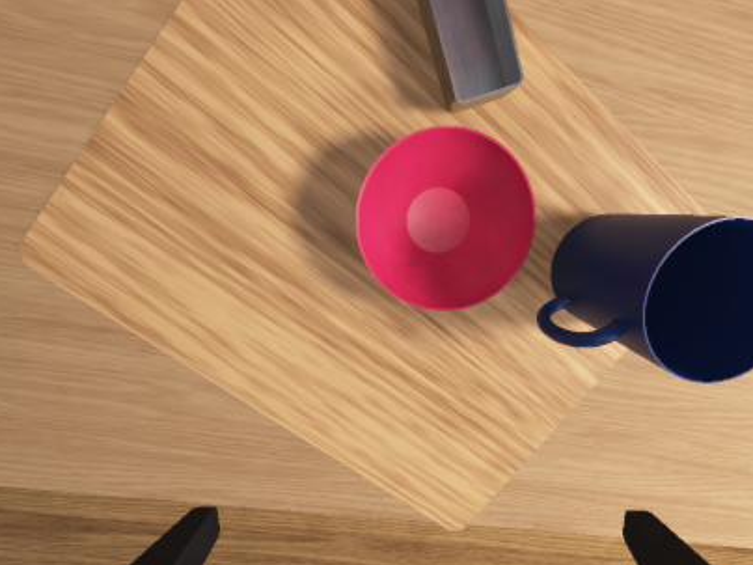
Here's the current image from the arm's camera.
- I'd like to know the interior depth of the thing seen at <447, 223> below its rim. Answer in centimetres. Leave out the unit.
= 3.6
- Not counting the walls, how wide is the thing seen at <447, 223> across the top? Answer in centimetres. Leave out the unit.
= 12.0
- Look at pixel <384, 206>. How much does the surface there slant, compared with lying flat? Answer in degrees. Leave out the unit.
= 43
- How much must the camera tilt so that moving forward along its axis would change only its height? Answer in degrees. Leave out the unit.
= 11
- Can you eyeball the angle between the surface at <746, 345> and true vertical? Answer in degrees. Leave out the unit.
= 0
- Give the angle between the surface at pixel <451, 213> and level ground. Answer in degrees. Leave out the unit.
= 0
